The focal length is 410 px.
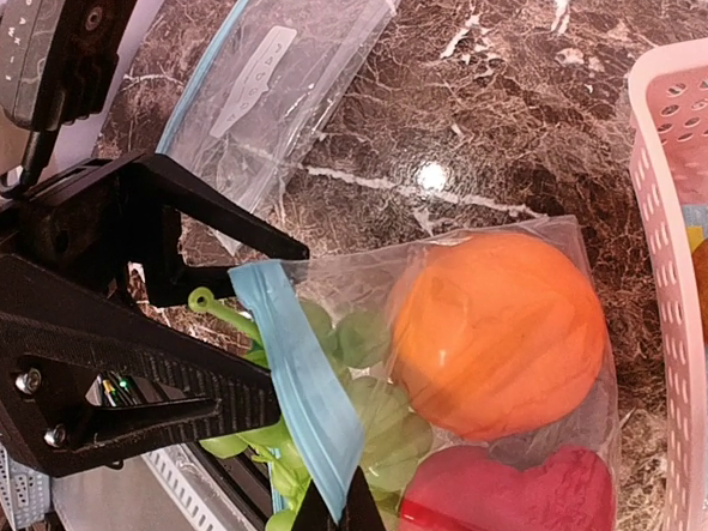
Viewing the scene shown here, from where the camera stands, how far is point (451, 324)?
0.364 feet

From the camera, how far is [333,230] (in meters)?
0.258

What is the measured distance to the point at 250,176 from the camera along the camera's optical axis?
28.4cm

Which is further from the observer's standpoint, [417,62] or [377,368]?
[417,62]

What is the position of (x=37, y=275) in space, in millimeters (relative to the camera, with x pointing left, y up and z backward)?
(72, -2, -74)

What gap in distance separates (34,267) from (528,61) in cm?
24.6

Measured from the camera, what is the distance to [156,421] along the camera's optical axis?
92mm

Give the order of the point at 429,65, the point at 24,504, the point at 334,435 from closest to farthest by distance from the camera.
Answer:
the point at 334,435, the point at 429,65, the point at 24,504

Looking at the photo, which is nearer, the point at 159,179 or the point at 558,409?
the point at 558,409

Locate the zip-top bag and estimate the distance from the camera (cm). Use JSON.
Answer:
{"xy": [539, 243], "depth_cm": 12.6}

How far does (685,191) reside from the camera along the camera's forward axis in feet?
0.509

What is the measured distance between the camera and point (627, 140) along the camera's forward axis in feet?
0.572

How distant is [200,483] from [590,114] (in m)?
0.387

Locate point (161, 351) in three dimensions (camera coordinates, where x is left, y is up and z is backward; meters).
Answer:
(0.041, -0.019, -0.080)

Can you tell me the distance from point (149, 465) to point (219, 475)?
0.370 ft

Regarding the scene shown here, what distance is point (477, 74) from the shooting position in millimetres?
218

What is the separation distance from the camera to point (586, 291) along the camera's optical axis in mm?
118

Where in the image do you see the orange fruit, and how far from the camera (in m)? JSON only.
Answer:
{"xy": [498, 333], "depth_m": 0.109}

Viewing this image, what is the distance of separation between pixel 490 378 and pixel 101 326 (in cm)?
10.0
